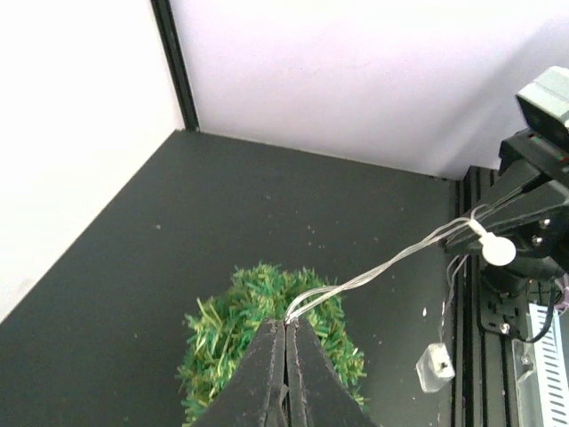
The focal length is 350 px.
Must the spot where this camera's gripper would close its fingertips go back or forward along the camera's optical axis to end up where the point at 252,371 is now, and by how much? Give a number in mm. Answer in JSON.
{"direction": "back", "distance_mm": 32}

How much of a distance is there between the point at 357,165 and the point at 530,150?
588mm

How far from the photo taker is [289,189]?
775mm

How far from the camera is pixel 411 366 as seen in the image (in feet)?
1.710

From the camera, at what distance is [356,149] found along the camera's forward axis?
2.903 feet

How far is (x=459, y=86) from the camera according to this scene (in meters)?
0.693

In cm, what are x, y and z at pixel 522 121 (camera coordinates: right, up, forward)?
(48.1, 19.2, 70.2)

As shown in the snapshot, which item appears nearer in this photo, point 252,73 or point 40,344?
point 40,344

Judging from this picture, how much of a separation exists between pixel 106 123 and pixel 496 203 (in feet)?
2.353

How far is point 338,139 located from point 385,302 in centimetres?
45.1

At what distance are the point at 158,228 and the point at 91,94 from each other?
0.927 ft

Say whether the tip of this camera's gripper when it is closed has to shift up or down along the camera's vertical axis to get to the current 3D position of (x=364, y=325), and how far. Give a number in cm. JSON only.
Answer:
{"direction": "down", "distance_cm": 14.4}

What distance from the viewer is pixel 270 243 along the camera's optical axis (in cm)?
67.9

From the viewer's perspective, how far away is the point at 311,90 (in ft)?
2.652

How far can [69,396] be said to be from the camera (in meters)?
0.503

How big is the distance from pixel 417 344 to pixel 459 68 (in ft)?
1.700

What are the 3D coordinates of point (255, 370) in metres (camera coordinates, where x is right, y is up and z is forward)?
(-0.006, -0.028, 0.064)

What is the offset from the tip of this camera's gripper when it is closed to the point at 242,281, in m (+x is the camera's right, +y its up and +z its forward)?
(-0.041, -0.027, 0.227)

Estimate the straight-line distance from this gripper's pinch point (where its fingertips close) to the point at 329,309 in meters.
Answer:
0.254

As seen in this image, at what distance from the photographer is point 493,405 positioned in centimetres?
48.4

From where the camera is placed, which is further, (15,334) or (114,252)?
(114,252)

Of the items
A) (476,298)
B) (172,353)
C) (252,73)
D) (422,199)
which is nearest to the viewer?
(172,353)

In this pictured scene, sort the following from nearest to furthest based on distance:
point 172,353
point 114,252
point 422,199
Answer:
point 172,353 → point 114,252 → point 422,199

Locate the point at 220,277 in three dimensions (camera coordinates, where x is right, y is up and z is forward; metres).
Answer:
(-0.117, -0.112, 0.630)

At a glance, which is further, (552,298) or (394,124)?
(394,124)

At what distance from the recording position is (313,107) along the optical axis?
0.840 metres

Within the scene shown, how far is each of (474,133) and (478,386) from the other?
51.2cm
